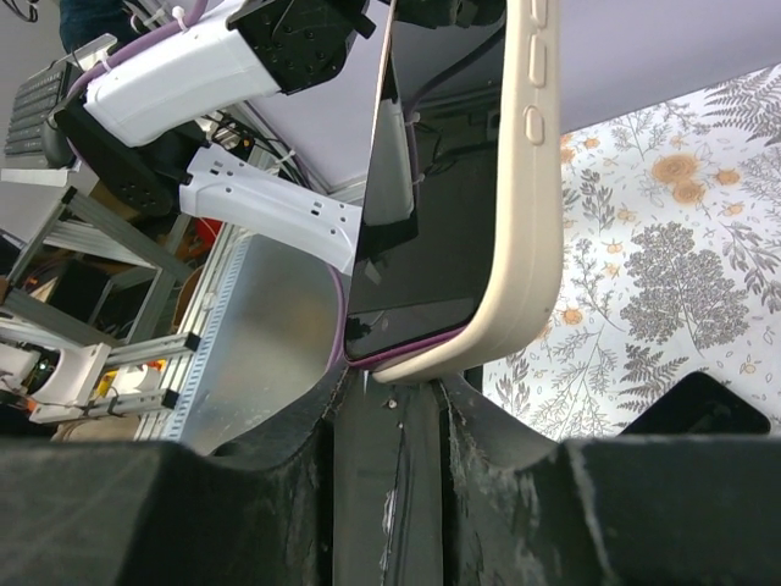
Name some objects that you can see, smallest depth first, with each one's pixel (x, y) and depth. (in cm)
1. black smartphone: [421, 274], 9.6 cm
2. black smartphone: [698, 404], 39.9 cm
3. black keyboard: [34, 100], 71.7 cm

